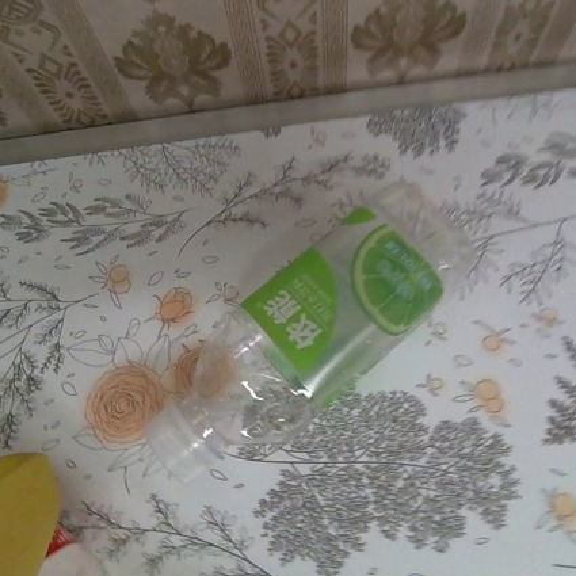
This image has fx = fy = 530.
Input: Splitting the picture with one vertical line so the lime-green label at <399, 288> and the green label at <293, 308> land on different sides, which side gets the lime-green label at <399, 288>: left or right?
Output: Right
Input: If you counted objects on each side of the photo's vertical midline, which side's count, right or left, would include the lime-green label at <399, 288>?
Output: Right
